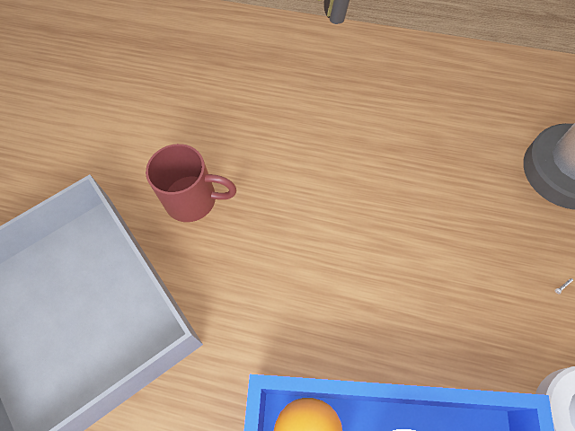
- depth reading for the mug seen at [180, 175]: 65 cm
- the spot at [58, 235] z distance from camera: 62 cm
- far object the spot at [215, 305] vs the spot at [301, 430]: the spot at [215, 305]
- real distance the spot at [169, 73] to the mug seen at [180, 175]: 21 cm
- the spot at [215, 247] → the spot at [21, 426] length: 30 cm
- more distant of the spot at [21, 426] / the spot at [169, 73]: the spot at [169, 73]
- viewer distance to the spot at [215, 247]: 61 cm
